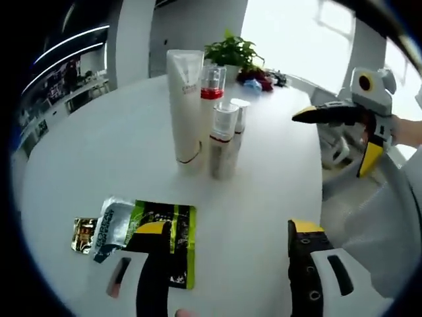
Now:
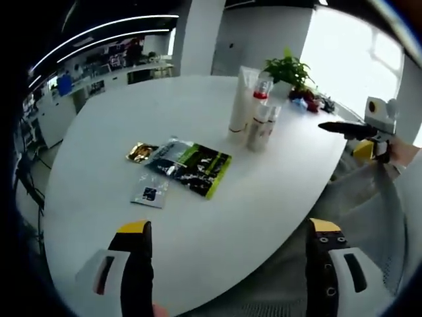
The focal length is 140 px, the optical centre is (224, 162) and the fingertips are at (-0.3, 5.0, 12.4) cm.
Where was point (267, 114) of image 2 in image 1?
[231, 124]
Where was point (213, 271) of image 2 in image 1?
out of view
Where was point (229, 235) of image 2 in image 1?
out of view
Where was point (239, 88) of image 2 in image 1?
[174, 94]
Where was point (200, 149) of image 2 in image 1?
[148, 208]
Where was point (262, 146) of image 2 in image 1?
[231, 169]
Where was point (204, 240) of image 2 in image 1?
out of view
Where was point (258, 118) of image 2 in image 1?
[219, 136]
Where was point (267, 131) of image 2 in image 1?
[235, 148]
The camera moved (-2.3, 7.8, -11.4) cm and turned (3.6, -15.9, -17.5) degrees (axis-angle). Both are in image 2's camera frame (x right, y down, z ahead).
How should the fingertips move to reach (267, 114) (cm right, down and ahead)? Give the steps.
Match in image 1: (231, 124)
Lens distortion: too large to triangulate
Estimated depth ~ 27.6 cm
Right of the camera ~ 9.0 cm
Down from the camera ~ -10.2 cm
From the fingertips = (right, down, depth) - fingertips = (9.0, -10.2, 27.6) - (-0.3, 5.0, 12.4) = (9.3, -15.2, 15.2) cm
Is that point where the fingertips would close? no
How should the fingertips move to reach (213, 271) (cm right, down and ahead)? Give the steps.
Match in image 1: out of view, so can't triangulate
Estimated depth ~ 14.3 cm
Right of the camera ~ -1.5 cm
Down from the camera ~ 14.3 cm
From the fingertips = (right, down, depth) - fingertips = (-1.5, 14.3, 14.3) - (-0.3, 5.0, 12.4) = (-1.2, 9.3, 1.9) cm
Is that point where the fingertips would close? no
